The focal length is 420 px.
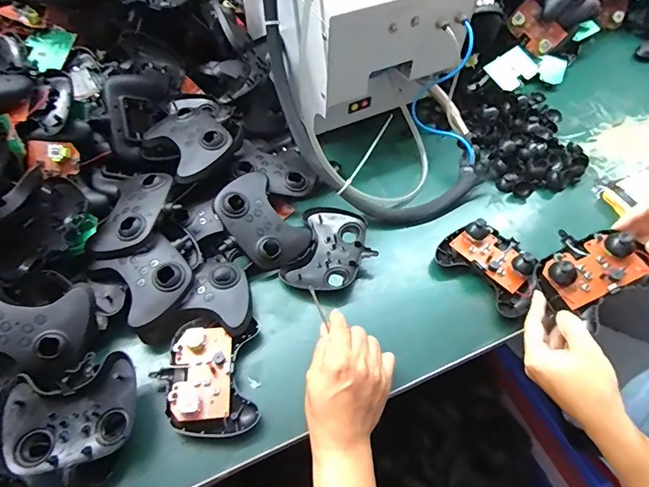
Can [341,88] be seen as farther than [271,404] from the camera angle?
Yes

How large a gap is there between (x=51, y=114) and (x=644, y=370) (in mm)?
857

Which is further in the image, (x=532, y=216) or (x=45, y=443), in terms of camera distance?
(x=532, y=216)

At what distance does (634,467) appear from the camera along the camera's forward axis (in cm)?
35.9

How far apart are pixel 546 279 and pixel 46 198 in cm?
56.3

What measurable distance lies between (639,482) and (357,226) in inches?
14.49

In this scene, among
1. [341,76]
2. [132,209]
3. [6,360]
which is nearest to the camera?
[6,360]

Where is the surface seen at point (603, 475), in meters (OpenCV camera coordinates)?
(0.450, 0.374, 0.679)

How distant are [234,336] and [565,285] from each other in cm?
35.0

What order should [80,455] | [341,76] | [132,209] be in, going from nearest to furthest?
[80,455], [132,209], [341,76]

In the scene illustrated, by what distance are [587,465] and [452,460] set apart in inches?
8.49

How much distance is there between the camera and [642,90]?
747 millimetres

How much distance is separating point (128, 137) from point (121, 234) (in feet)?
0.508

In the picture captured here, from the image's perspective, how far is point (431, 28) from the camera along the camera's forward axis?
535mm

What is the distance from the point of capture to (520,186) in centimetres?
59.2

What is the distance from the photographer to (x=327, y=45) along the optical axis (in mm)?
483

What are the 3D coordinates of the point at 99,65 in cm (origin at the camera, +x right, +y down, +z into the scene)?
(-29.9, -23.7, 56.0)

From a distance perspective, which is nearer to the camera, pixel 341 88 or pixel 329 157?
pixel 341 88

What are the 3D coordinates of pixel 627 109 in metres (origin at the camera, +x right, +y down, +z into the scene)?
(0.516, -0.228, 0.717)

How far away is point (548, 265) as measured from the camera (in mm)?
452

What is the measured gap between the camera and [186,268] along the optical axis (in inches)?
17.79

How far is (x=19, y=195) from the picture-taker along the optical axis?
0.444 m

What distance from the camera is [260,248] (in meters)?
0.496
